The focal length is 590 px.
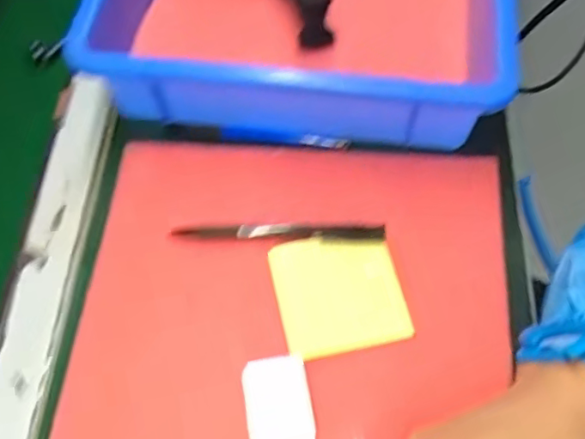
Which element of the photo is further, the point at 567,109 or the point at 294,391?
the point at 567,109

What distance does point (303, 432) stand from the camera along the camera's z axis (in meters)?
0.32

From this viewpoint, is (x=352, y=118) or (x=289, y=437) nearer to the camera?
(x=289, y=437)

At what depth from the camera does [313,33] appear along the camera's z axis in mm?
461

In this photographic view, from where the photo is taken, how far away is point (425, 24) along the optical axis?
24.89 inches

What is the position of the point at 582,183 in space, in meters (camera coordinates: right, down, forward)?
(0.406, -0.050, 0.843)

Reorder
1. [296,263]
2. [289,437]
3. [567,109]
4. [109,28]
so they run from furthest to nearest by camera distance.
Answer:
1. [567,109]
2. [109,28]
3. [296,263]
4. [289,437]

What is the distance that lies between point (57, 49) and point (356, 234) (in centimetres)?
29.4

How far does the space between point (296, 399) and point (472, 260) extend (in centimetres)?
15.2

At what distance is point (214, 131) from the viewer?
1.429 feet

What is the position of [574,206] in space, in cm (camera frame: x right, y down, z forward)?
(39.6, -1.8, 84.6)

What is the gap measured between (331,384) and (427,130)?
0.591ft

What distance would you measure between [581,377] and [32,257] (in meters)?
0.34

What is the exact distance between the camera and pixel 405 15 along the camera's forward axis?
2.036 ft

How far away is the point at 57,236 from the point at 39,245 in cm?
1.3

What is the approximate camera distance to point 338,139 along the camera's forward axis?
42.8cm

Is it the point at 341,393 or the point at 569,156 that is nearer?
the point at 341,393

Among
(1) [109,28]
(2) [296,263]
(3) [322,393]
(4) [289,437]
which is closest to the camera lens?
(4) [289,437]

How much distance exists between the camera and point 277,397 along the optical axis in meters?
0.33

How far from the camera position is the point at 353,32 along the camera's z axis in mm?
617

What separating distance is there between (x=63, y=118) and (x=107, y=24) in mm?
171

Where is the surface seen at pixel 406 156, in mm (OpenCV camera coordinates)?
(81, -44, 423)

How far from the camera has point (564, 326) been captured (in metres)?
0.32
